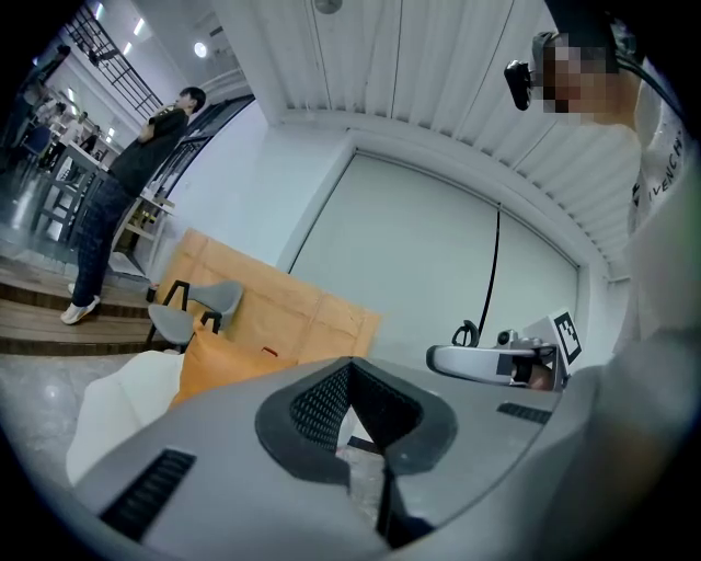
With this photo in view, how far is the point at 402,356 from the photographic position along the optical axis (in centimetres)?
117.8

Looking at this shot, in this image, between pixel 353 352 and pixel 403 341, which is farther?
pixel 403 341

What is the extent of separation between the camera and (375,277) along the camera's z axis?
1318 mm

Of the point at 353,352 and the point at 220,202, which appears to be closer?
the point at 353,352

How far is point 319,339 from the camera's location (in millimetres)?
1017

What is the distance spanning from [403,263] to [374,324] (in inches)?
23.35

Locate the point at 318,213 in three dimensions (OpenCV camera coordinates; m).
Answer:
(-0.282, -0.611, 1.466)

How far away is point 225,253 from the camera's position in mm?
1167

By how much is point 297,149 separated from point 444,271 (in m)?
1.878

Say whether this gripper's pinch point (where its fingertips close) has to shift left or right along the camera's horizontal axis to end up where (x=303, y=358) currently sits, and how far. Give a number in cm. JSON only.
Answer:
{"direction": "left", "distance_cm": 29.6}

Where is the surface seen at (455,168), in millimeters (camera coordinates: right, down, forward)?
(1078, -1122, 1323)

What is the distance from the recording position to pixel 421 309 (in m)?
1.241

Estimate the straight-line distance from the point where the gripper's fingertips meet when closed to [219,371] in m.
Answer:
0.469

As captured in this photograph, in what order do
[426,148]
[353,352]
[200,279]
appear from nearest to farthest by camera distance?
[353,352], [200,279], [426,148]

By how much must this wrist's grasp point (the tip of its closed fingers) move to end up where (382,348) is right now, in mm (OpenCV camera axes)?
(254, 487, 1091)

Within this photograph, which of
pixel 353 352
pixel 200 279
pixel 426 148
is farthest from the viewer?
pixel 426 148

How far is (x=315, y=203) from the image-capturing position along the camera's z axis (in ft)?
4.483

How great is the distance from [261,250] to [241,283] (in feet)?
0.977

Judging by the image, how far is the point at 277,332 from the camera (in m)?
1.036

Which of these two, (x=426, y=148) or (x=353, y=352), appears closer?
(x=353, y=352)

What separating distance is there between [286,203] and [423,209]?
1237mm

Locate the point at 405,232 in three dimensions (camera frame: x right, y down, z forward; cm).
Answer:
(50.0, -40.2, 137.8)

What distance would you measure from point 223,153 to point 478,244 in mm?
3169

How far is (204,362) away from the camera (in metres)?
0.338

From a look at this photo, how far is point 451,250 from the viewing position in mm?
1319

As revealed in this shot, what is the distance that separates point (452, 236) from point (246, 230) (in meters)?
1.826

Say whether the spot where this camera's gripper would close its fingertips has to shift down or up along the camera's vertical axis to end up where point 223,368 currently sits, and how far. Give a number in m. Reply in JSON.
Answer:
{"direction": "down", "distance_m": 0.190}
